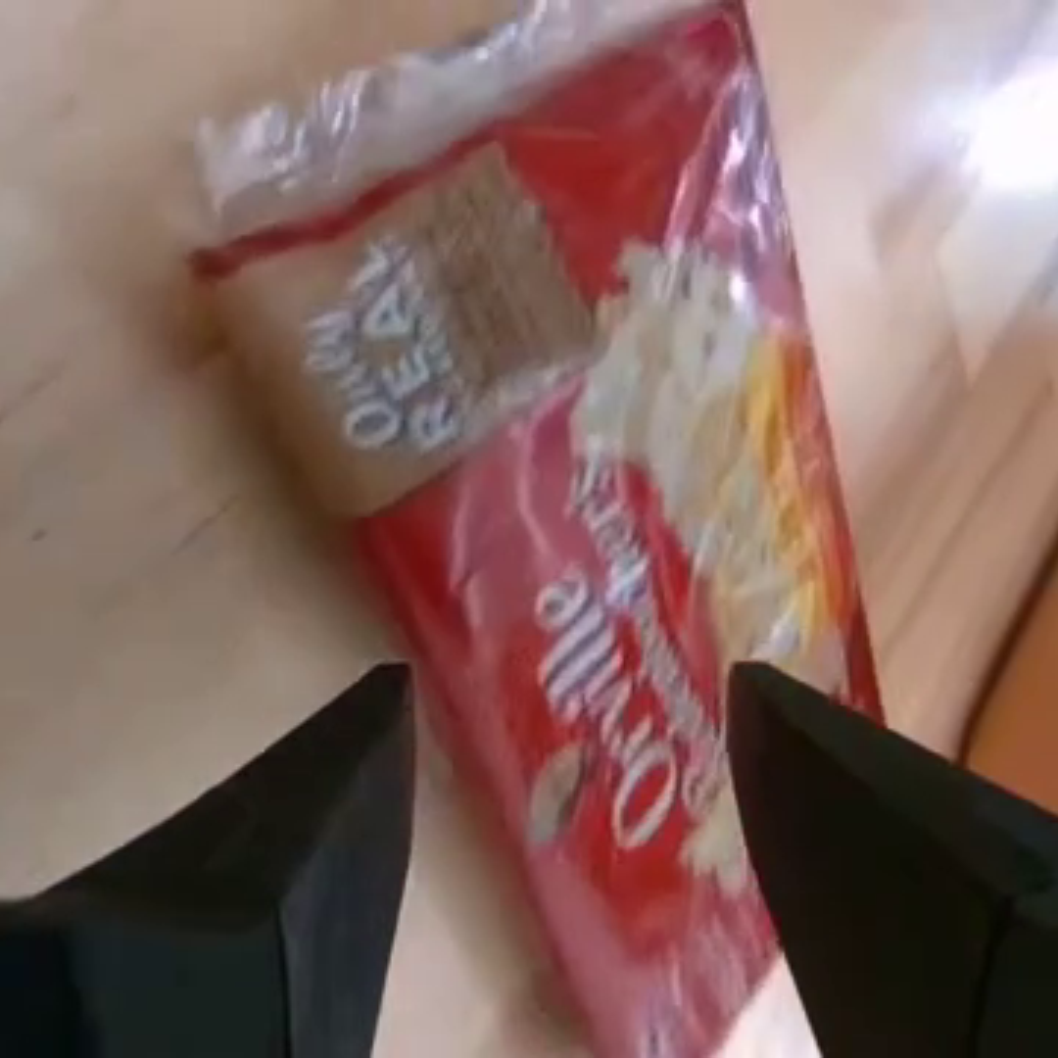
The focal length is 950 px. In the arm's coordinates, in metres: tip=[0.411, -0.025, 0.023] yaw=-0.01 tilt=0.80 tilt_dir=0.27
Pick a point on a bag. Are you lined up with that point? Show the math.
Bag: at (559, 501)
Going straight down, the gripper lands at: (491, 669)
Offset right in the picture ≈ 0.011 m
Offset up in the picture ≈ 0.021 m
Picture right, in the arm's axes = (cos(yaw), sin(yaw)) = (cos(-0.01), sin(-0.01)) = (1.000, -0.010)
Picture up, in the arm's axes = (-sin(yaw), cos(yaw)) = (0.010, 1.000)
Move = offset right × picture right + offset up × picture up = 0.011 × (1.000, -0.010) + 0.021 × (0.010, 1.000) = (0.011, 0.021) m
Goal = tip + move = (0.411, -0.025) + (0.011, 0.021) = (0.422, -0.004) m
Distance to move = √(0.011² + 0.021²) = 0.024 m
Lined up (within 0.02 m)? 0.024 ≥ 0.02, so no
